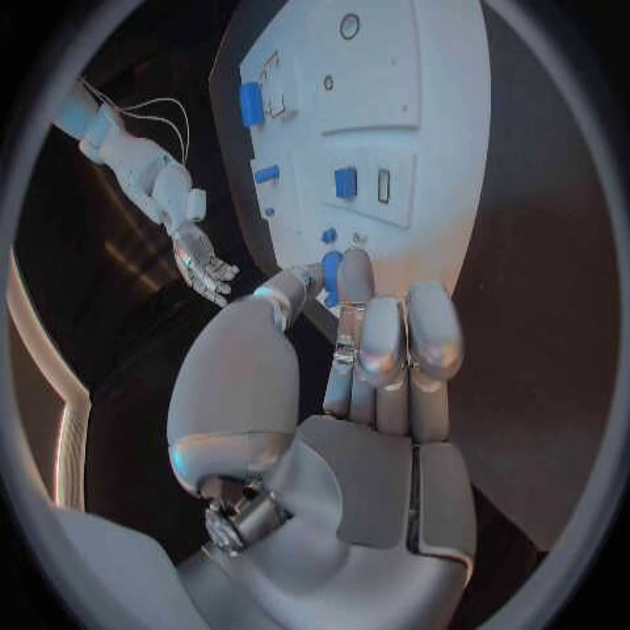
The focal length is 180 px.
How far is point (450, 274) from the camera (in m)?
0.129
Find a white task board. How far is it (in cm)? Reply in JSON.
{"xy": [435, 159], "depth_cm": 9.6}
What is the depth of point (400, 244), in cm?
15.8
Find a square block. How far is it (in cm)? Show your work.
Position in the image: (347, 183)
Endpoints: (345, 168), (345, 198)
Span in the image = 198 - 168 = 30 px
True span: about 2.4 cm
Depth = focal length * true span / span in the image = 180 * 2.4 / 30 = 14.4 cm
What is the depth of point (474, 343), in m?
0.134
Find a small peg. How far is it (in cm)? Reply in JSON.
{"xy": [330, 235], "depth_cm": 22.1}
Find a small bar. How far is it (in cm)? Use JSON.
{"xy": [267, 175], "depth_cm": 22.8}
